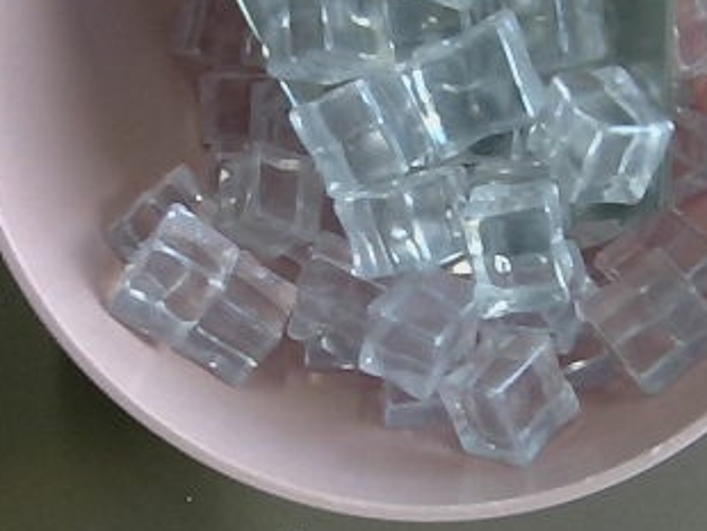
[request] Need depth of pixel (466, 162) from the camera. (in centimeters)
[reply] 23.7 centimeters
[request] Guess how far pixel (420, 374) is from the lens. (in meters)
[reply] 0.245 meters
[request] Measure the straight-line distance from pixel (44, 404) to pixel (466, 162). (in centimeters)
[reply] 16.1 centimeters
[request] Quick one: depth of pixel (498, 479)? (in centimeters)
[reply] 24.0 centimeters
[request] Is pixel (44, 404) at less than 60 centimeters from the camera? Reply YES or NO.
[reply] YES
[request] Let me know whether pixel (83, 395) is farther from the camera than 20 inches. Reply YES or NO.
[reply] NO
